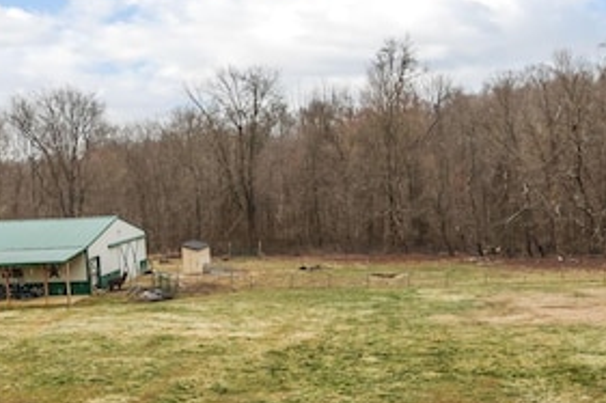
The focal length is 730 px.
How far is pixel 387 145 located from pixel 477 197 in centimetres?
693

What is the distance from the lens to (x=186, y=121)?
186 ft

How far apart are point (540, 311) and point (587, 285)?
23.0 ft

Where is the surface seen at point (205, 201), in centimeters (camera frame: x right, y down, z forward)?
(-695, -2, 5400)

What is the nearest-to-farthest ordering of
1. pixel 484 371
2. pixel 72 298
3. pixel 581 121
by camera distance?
pixel 484 371 < pixel 72 298 < pixel 581 121

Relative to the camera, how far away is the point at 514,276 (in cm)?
3323

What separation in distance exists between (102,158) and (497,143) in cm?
3143

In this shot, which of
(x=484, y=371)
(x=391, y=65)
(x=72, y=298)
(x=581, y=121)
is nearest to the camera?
(x=484, y=371)

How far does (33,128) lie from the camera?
5812cm

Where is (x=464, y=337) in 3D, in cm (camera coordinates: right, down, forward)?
(448, 374, 1974)

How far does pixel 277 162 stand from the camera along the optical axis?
5222 cm

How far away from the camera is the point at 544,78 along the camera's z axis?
142 feet

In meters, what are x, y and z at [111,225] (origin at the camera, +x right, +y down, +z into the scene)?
(-8.51, 1.05, 33.61)

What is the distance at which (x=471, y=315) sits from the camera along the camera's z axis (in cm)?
2313

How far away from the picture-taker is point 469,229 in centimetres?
4492

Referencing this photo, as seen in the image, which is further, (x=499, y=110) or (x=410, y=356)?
(x=499, y=110)

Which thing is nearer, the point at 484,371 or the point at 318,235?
the point at 484,371

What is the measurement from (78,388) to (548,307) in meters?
15.2

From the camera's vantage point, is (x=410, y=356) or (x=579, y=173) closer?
(x=410, y=356)

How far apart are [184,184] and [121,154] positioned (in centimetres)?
677

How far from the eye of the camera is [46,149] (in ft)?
188

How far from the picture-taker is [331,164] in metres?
50.1

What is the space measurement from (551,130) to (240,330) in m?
26.7
